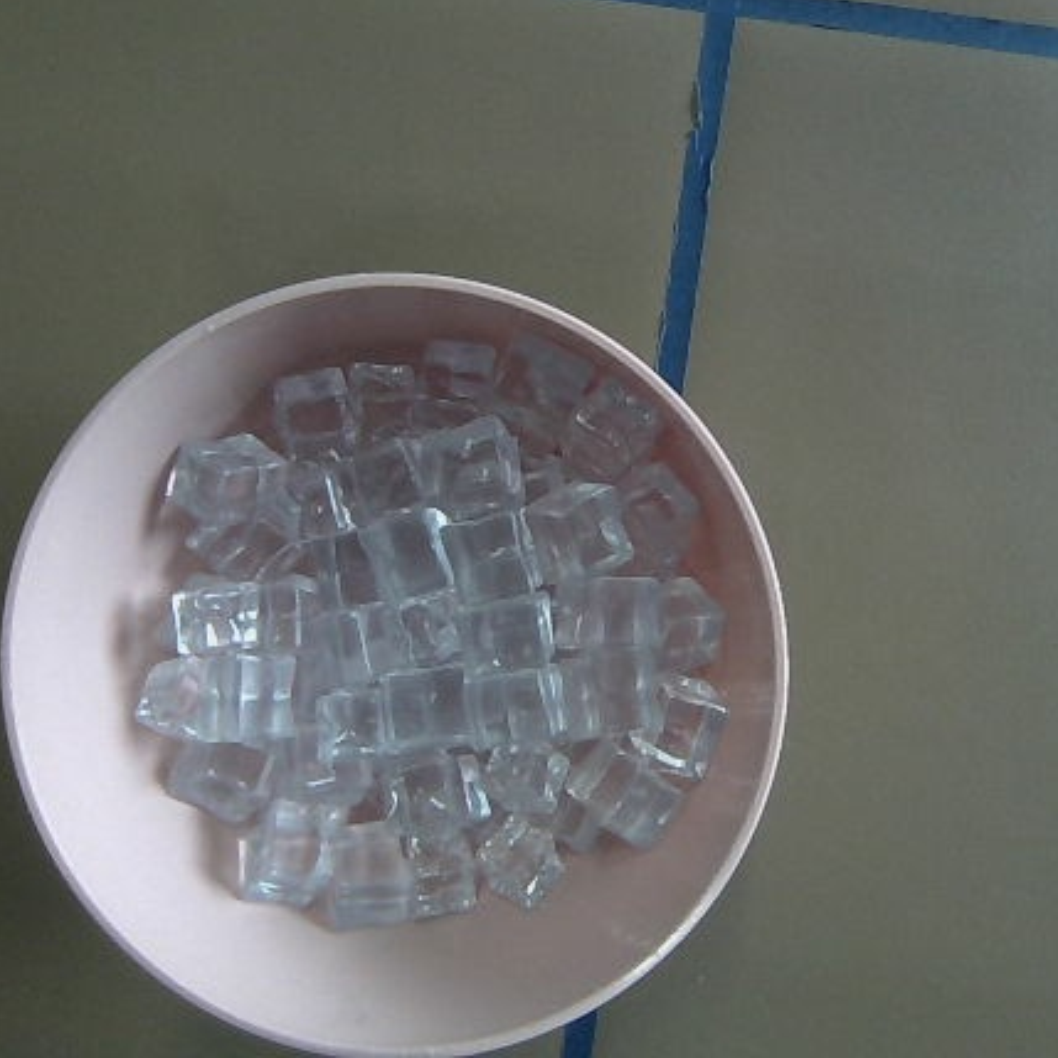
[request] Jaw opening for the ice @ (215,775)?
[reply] 0.029 m
